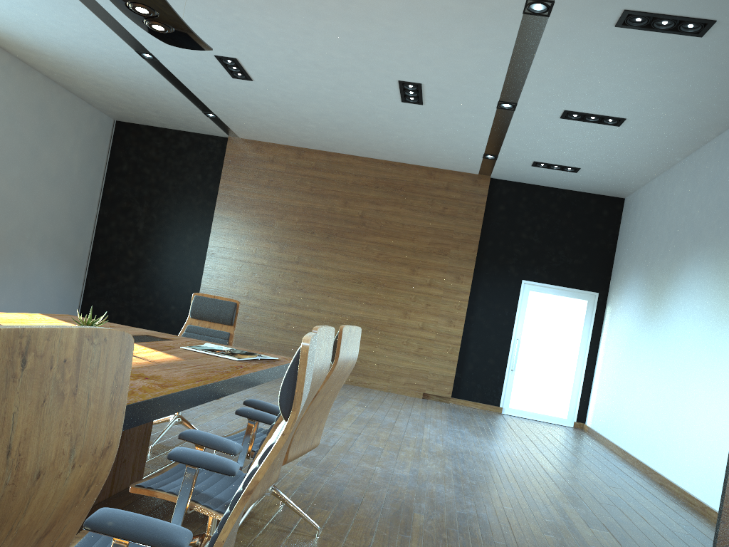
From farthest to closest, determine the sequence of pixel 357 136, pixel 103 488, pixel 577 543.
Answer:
pixel 357 136
pixel 577 543
pixel 103 488

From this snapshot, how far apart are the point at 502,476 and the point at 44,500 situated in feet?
17.1

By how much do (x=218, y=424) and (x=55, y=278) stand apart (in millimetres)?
6038

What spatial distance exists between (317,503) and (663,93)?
4.88 meters

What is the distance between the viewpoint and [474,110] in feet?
23.8

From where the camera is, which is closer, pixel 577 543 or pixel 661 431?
pixel 577 543

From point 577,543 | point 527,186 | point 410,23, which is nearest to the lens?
point 577,543

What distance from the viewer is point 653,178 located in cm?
863

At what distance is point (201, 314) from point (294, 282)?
5.53 meters

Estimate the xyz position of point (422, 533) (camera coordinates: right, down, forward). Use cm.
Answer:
(34, 134, 366)

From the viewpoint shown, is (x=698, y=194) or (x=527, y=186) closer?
(x=698, y=194)

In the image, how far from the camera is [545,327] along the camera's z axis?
10077mm

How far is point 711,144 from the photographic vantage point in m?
6.83

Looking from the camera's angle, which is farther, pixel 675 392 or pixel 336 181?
pixel 336 181

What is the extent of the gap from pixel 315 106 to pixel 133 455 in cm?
579

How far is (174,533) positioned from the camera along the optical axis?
1.34 m

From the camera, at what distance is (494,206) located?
33.5ft

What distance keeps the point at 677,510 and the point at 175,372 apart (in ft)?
15.4

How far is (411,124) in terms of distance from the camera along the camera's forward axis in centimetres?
822

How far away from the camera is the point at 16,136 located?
342 inches

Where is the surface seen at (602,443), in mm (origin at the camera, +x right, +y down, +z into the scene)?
(3296, 1947, 8729)

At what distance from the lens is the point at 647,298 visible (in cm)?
803

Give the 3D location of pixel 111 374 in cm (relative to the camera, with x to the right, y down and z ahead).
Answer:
(-35, 10, 87)
